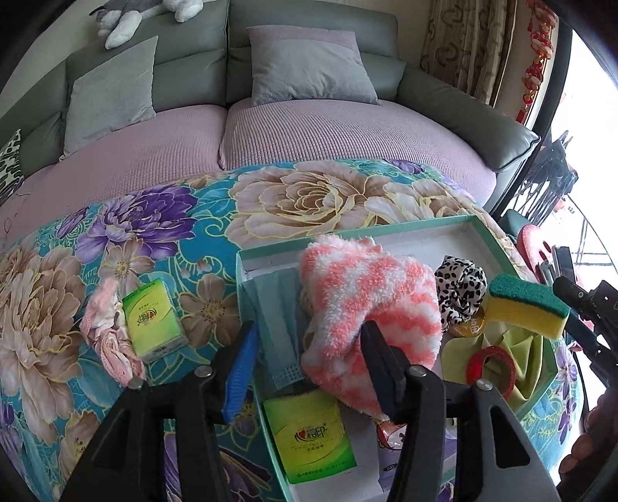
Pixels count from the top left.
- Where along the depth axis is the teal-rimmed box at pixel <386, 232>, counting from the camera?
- Roughly 22.5cm from the viewpoint.
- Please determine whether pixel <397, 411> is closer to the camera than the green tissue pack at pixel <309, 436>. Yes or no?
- Yes.
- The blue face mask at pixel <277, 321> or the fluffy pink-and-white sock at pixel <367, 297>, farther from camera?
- I think the blue face mask.
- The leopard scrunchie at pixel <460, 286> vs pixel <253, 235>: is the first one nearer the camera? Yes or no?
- Yes.
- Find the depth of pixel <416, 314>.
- It's 11.8cm away.
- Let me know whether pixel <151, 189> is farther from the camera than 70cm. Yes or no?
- No.
